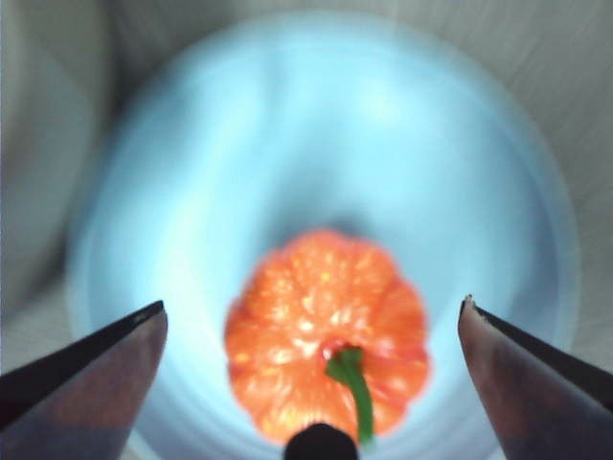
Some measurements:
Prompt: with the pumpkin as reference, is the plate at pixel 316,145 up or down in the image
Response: Up

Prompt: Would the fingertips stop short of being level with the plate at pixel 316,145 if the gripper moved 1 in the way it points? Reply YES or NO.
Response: YES

